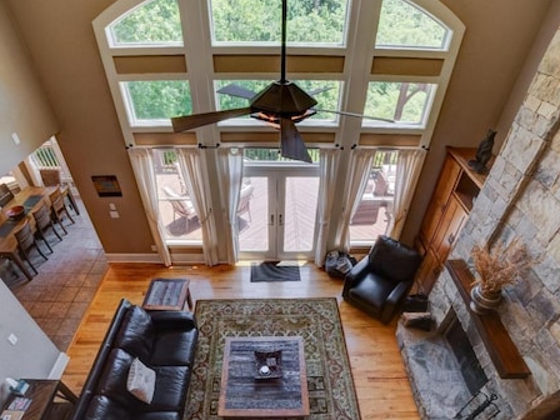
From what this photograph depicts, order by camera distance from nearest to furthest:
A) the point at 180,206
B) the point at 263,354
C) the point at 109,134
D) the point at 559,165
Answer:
the point at 559,165
the point at 263,354
the point at 109,134
the point at 180,206

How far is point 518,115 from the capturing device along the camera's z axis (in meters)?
3.28

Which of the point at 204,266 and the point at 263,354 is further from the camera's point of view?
the point at 204,266

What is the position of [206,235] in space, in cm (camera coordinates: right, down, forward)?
(-133, 48, 583)

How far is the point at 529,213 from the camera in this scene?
3.05 meters

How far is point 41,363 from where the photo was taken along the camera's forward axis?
408 centimetres

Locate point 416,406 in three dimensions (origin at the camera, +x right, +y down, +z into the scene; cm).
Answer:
(174, 252, 406)

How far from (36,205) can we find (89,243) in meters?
1.15

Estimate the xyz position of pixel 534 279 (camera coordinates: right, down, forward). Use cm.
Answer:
(224, 62, 290)

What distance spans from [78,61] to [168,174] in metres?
1.96

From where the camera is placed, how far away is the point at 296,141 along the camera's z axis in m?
2.34

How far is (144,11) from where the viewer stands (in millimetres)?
4102

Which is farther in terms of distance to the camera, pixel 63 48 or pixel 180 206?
pixel 180 206

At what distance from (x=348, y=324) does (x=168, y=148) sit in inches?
155

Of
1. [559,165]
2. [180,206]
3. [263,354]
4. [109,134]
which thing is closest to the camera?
[559,165]

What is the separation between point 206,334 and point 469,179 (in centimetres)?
448

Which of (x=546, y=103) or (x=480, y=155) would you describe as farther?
(x=480, y=155)

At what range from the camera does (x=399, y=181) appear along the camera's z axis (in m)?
5.36

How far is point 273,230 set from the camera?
19.8 feet

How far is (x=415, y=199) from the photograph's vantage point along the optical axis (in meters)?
5.58

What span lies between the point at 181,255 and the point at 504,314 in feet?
16.7

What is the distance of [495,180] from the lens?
349 centimetres

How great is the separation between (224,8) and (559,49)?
3434 mm
